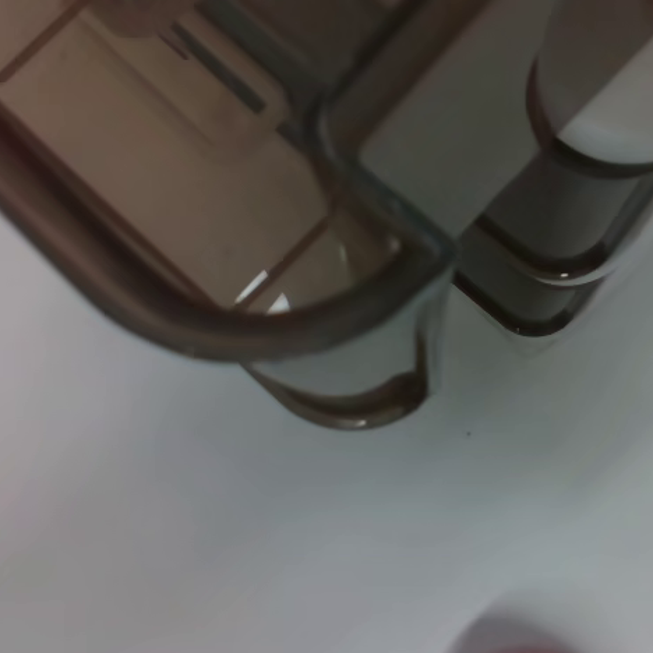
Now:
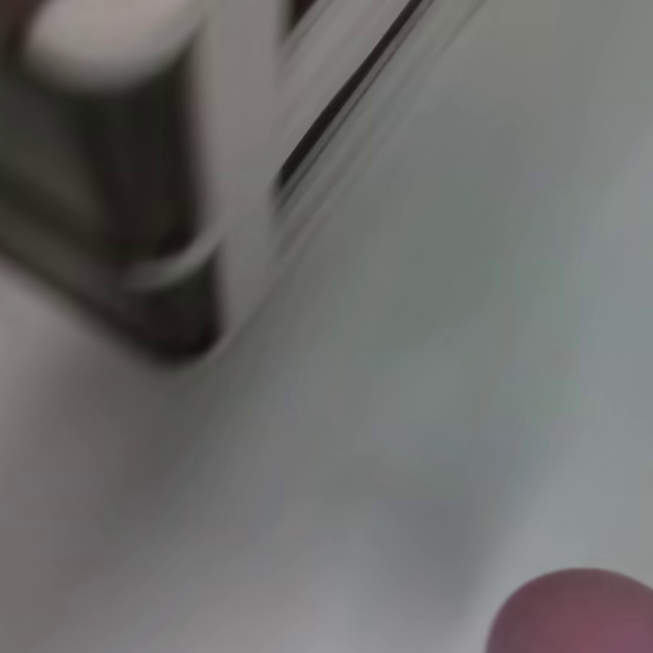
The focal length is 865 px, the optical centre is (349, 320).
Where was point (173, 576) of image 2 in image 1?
[492, 534]
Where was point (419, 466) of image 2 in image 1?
out of view
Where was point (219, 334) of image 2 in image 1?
[580, 312]
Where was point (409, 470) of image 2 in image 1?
out of view
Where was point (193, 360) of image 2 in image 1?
[546, 333]
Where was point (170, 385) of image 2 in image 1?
[516, 350]
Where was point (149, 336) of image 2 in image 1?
[513, 307]
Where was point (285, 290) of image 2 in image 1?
[650, 271]
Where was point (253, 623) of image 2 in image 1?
[563, 595]
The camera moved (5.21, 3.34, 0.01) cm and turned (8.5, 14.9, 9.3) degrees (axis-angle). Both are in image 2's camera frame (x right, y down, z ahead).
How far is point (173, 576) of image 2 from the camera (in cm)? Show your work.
In image 1: (492, 534)
Lens distortion: small
With the camera's turn undone = (492, 534) rotated by (-8.5, -14.9, -9.3) degrees = (312, 663)
Parallax in x = 312 - 173 = 139 px
Pixels from centre = 312 - 349 = -37 px
Depth = (focal length * move right - pixels from centre * move ahead) / parallax = (865 * 5.21 - (-37) * 0.01) / 139 = (4506.65 - (-0.37)) / 139 = 4507.02 / 139 = 32.4 cm
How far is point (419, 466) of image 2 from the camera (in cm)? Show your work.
In image 1: out of view, so can't triangulate
Depth by eye: about 35.2 cm
